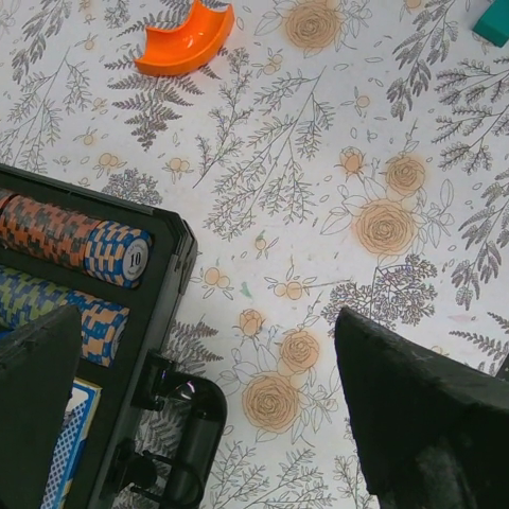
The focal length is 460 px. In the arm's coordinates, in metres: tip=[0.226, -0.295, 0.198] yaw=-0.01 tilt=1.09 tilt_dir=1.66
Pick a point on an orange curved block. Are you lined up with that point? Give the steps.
Orange curved block: pixel (181, 48)
Where the gripper would land if it went straight down: (254, 337)
Offset right in the image ≈ -0.053 m
Offset up in the image ≈ 0.227 m
Image right, in the arm's axes = (cos(yaw), sin(yaw)) = (cos(-0.01), sin(-0.01)) = (1.000, -0.010)
Image up, in the arm's axes = (-sin(yaw), cos(yaw)) = (0.010, 1.000)
Move = offset right · image right + offset up · image up = -0.053 · (1.000, -0.010) + 0.227 · (0.010, 1.000) = (-0.051, 0.228) m
New position = tip + move = (0.226, -0.295) + (-0.051, 0.228) = (0.175, -0.067) m
Length of the move = √((-0.051)² + 0.228²) = 0.234 m
Lined up (within 0.02 m)? 0.234 ≥ 0.02, so no
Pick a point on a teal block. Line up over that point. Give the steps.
Teal block: pixel (488, 29)
Where the gripper would land if it went straight down: (254, 337)
Offset right in the image ≈ 0.173 m
Offset up in the image ≈ 0.217 m
Image right, in the arm's axes = (cos(yaw), sin(yaw)) = (cos(-0.01), sin(-0.01)) = (1.000, -0.010)
Image up, in the arm's axes = (-sin(yaw), cos(yaw)) = (0.010, 1.000)
Move = offset right · image right + offset up · image up = 0.173 · (1.000, -0.010) + 0.217 · (0.010, 1.000) = (0.175, 0.215) m
New position = tip + move = (0.226, -0.295) + (0.175, 0.215) = (0.401, -0.080) m
Length of the move = √(0.175² + 0.215²) = 0.277 m
Lined up to begin with (within 0.02 m)? 0.277 ≥ 0.02, so no
